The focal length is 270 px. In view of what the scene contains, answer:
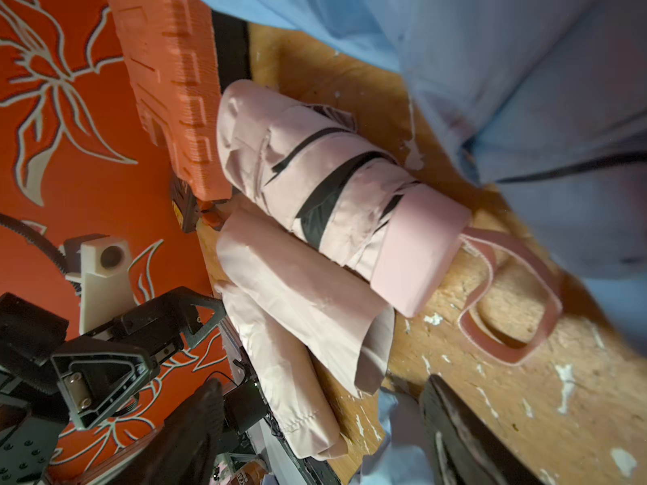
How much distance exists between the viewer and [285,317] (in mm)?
218

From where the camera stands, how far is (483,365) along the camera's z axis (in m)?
0.125

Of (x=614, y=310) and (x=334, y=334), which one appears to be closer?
(x=614, y=310)

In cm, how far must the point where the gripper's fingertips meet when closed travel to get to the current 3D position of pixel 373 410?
14.8

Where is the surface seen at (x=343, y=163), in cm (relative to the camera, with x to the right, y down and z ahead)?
(0.9, -3.2, 11.8)

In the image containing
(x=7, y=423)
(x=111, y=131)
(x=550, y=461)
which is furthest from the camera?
(x=111, y=131)

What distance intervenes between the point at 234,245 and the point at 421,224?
168mm

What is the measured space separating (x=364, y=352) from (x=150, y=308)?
0.811ft

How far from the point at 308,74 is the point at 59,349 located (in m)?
0.273

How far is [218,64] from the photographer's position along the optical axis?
0.194 m

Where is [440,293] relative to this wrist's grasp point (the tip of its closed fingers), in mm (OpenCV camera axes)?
(56, -25, 37)

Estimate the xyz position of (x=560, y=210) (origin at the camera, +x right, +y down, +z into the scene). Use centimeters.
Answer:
(4.8, -0.6, 5.4)

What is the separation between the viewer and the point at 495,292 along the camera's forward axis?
111 mm

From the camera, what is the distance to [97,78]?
1.606 feet

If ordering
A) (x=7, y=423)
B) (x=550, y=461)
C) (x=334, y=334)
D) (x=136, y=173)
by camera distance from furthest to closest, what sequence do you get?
(x=136, y=173)
(x=7, y=423)
(x=334, y=334)
(x=550, y=461)

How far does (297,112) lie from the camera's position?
0.458 feet

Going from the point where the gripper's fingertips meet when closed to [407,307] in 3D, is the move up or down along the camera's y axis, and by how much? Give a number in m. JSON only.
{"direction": "up", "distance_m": 0.022}

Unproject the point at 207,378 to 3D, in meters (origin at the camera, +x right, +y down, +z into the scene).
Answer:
(-0.325, 0.353, 0.769)

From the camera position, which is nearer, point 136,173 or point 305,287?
point 305,287

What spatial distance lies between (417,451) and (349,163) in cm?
14.1

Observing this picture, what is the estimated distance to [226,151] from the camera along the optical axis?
171 millimetres

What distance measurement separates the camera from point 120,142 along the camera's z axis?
1.744 ft

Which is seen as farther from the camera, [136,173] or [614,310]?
[136,173]

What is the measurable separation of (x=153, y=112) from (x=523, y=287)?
0.346m

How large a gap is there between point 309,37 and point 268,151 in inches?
2.69

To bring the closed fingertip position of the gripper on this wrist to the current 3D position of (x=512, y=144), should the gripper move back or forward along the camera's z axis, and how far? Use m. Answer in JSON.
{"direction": "back", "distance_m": 0.041}

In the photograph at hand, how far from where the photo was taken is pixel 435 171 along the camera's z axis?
117 millimetres
